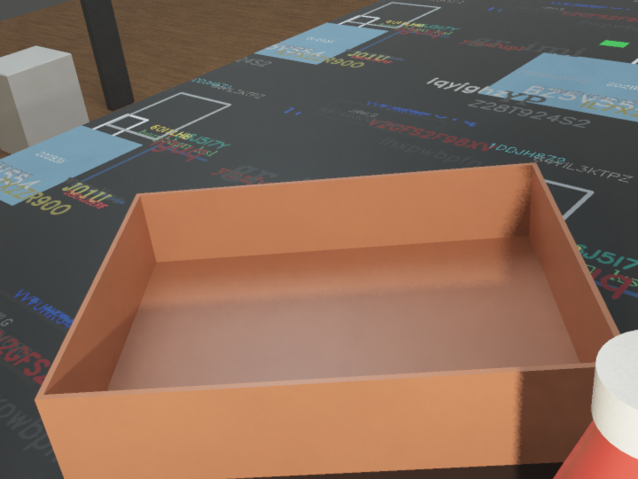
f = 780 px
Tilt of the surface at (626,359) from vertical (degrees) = 90 deg
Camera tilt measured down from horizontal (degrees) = 30 deg
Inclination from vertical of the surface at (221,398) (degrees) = 0 deg
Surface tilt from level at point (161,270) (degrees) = 0 deg
